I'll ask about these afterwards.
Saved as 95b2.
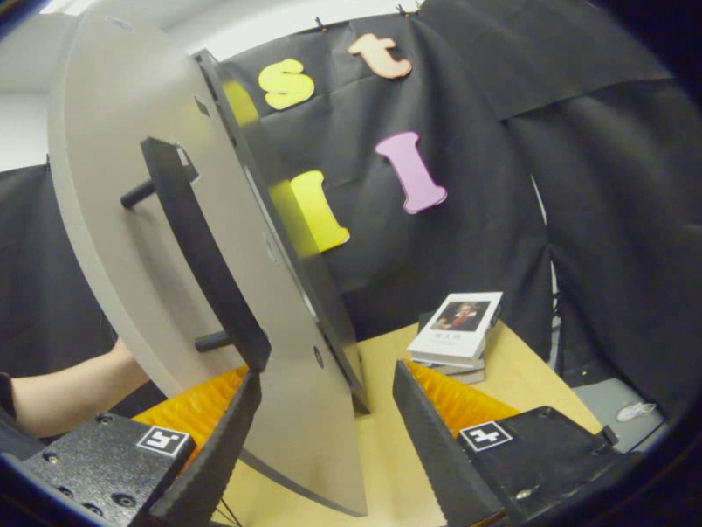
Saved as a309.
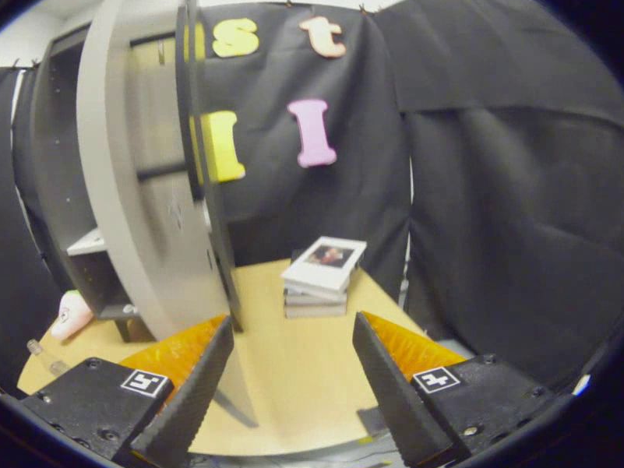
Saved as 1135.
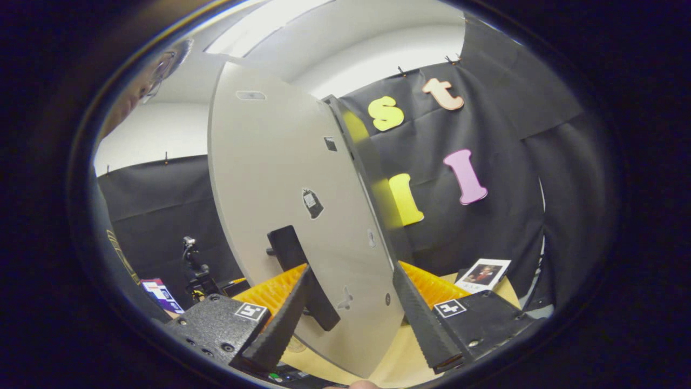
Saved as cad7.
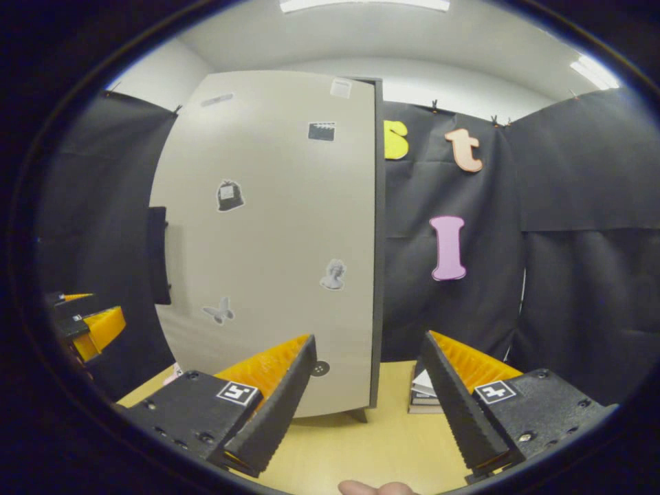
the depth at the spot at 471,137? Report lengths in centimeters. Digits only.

84.8

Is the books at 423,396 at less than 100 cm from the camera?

yes

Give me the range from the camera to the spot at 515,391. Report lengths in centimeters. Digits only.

4.6

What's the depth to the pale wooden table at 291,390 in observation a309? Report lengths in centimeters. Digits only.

43.0

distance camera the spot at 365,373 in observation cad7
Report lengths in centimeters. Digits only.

34.4

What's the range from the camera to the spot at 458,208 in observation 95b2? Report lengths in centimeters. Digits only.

89.6

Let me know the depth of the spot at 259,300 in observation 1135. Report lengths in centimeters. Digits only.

8.4

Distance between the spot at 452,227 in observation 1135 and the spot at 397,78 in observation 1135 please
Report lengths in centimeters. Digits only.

112.2

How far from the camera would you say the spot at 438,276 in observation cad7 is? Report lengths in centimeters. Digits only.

82.3

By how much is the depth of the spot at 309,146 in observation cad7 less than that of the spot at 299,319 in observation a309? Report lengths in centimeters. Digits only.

34.3

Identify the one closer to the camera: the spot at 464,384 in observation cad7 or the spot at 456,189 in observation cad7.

spot at 464,384 in observation cad7

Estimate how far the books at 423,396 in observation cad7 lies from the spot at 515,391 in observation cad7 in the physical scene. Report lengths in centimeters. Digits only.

54.9

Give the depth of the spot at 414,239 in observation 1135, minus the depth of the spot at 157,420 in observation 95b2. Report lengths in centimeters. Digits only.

82.5

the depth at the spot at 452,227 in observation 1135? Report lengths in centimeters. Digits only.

78.3

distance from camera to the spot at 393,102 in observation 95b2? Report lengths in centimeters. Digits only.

85.7

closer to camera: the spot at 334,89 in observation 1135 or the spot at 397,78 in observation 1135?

spot at 397,78 in observation 1135

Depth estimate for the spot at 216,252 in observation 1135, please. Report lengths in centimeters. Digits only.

65.7

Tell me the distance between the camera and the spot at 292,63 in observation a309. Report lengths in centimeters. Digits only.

81.1

